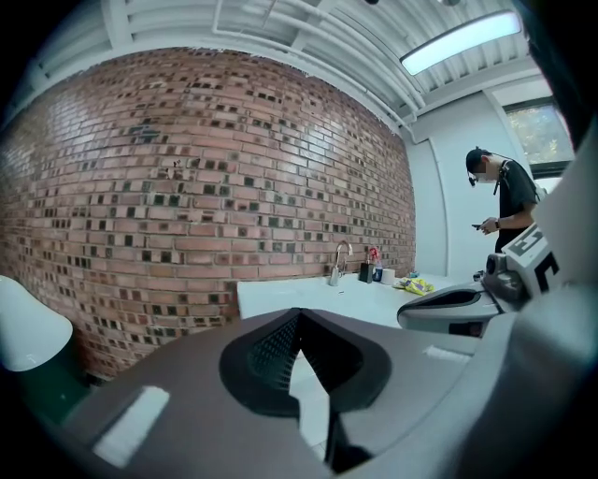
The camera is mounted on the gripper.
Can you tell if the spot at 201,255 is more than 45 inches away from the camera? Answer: no
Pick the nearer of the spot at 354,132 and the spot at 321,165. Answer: the spot at 321,165
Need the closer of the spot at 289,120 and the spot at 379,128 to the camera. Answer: the spot at 289,120
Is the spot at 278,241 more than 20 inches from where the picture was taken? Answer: yes
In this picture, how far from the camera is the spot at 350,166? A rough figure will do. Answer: 37 inches
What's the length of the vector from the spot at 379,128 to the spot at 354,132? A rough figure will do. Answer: 23 inches
